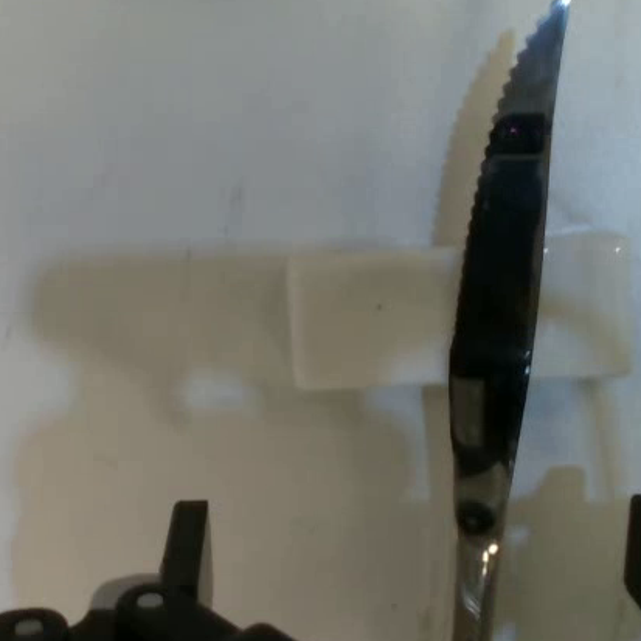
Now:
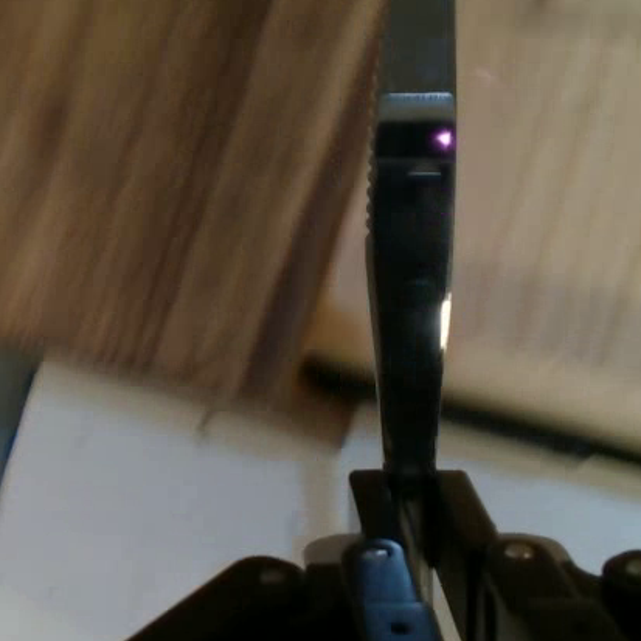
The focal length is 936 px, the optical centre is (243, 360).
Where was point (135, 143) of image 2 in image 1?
out of view
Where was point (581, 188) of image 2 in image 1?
out of view
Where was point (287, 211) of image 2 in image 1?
out of view
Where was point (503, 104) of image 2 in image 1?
out of view
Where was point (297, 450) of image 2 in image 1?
out of view
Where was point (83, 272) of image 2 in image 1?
out of view
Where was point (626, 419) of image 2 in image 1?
out of view
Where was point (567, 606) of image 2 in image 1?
on the gripper
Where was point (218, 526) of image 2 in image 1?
out of view
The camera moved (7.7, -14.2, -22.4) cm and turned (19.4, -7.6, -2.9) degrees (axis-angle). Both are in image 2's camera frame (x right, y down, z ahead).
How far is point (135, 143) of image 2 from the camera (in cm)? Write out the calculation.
In image 1: out of view, so can't triangulate
Depth ≈ 37.4 cm
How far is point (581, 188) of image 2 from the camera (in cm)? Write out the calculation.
In image 1: out of view, so can't triangulate
Depth ≈ 42.6 cm
